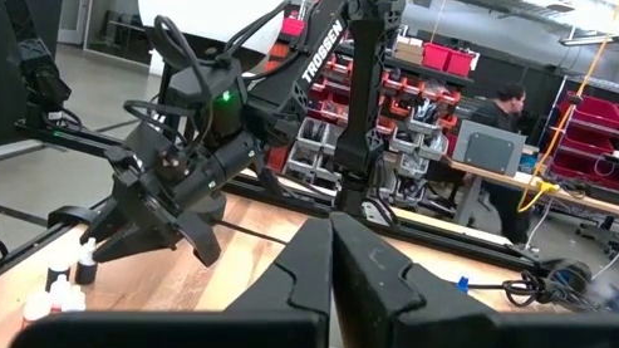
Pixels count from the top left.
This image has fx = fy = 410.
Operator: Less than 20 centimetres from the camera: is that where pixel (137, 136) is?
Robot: nope
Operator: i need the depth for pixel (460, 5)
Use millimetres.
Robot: Somewhere near 4471 millimetres.
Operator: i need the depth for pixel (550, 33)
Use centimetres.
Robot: The camera is 439.1 centimetres from pixel (550, 33).
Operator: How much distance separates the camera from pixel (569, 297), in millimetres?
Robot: Pixel (569, 297) sits about 647 millimetres away.
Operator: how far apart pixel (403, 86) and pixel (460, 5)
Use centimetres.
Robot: Straight line: 289.7 centimetres.
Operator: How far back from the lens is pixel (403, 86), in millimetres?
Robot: Its depth is about 2190 millimetres.
